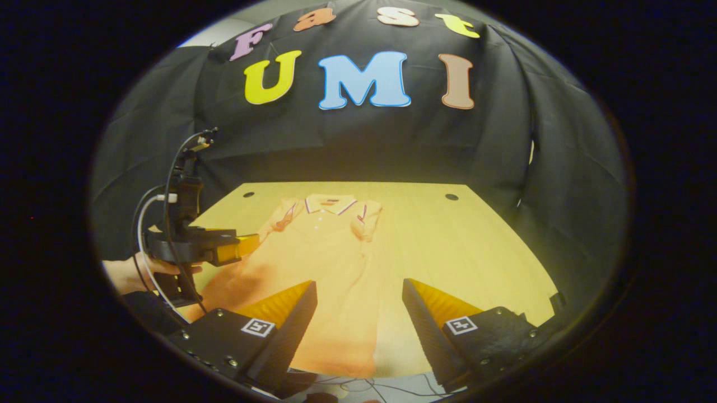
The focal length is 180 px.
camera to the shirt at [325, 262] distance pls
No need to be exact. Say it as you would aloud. thirty-six centimetres
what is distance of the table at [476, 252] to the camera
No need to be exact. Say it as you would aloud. thirty-six centimetres
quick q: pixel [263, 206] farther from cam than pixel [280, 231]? yes
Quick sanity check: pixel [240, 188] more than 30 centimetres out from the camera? yes
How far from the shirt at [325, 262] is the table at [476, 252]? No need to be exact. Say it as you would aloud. thirty-six centimetres
